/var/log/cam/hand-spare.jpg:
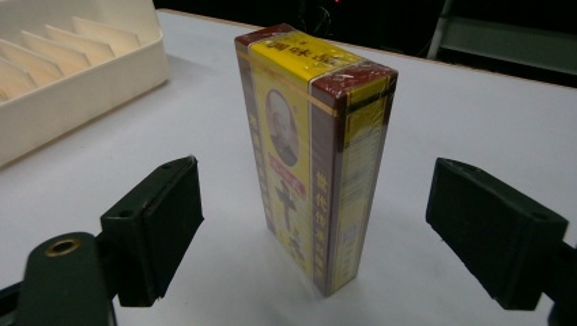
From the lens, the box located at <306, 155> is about 10.8 cm away.
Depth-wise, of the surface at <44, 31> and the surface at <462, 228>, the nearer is the surface at <462, 228>.
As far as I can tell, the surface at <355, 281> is 16.5 cm from the camera.
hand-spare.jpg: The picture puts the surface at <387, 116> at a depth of 9.7 cm.
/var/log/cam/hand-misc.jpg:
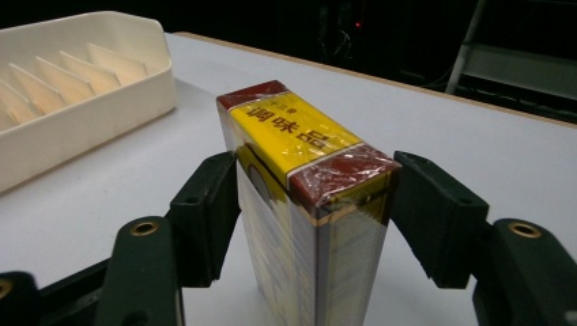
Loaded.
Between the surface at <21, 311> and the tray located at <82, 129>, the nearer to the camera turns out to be the surface at <21, 311>.
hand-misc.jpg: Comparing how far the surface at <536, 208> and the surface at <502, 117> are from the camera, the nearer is the surface at <536, 208>.
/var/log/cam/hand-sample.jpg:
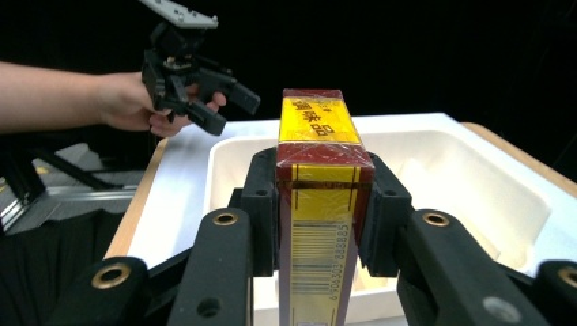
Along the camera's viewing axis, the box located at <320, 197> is 8.4 cm out.
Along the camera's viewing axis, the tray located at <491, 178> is 24.6 cm out.
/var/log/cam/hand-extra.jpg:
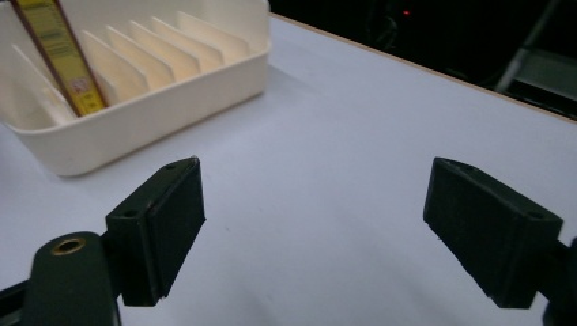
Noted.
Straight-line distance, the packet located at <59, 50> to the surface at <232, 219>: 15.9 cm.
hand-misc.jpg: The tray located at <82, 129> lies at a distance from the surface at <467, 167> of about 34.0 cm.
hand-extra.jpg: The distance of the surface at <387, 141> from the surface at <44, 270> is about 26.3 cm.
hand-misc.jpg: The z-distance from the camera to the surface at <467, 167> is 25.0 cm.
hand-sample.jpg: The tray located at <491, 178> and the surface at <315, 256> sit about 22.2 cm from each other.
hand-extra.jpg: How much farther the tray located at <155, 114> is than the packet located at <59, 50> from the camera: 4.7 cm.
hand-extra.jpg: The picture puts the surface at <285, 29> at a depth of 48.4 cm.
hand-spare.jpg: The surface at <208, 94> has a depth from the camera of 32.5 cm.
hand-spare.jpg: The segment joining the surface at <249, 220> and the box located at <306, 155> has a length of 10.3 cm.
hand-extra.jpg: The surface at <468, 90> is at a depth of 35.5 cm.
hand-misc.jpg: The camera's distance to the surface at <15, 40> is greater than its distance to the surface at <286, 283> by 21.6 cm.
